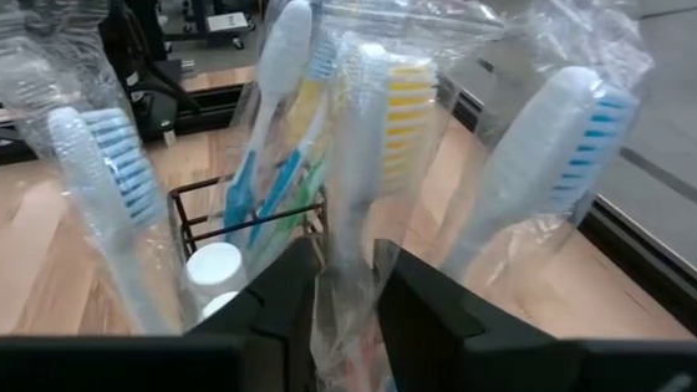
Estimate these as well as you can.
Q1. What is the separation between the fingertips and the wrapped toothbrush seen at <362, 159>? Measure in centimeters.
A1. Around 3.5 cm.

